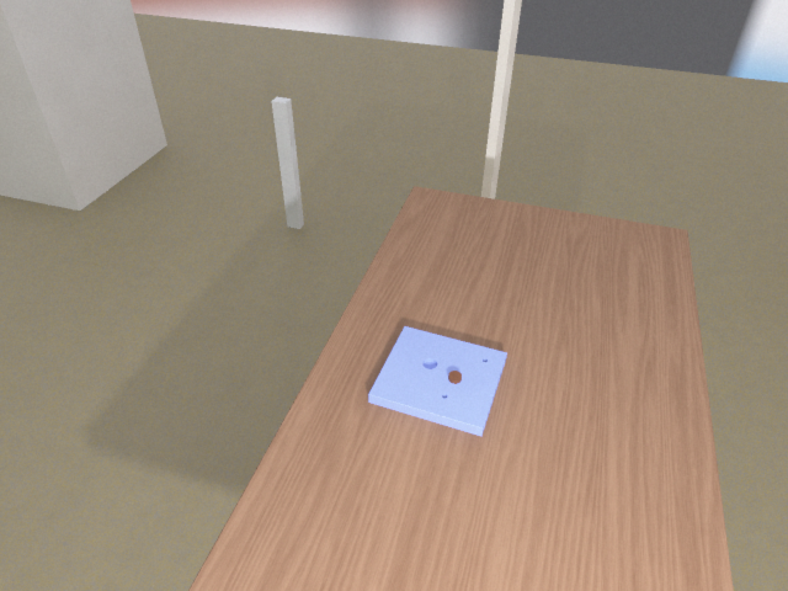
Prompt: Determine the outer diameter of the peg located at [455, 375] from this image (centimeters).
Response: 2.1

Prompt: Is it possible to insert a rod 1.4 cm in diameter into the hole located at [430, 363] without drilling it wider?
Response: yes

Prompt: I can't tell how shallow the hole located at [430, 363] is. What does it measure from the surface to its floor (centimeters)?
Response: 0.9

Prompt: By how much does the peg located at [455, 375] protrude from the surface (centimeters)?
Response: 0.8

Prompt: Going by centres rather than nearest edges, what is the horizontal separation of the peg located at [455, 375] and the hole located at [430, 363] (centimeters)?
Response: 5.0

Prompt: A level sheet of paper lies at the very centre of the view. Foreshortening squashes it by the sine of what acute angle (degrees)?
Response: 40

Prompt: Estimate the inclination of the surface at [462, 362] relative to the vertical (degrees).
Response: 90

